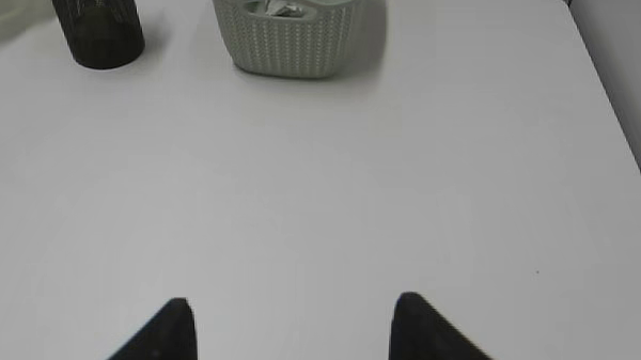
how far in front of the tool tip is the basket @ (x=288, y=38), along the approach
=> 42.0 centimeters.
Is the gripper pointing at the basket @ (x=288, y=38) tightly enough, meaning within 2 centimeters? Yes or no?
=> No.
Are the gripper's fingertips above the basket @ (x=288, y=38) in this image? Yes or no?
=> No.
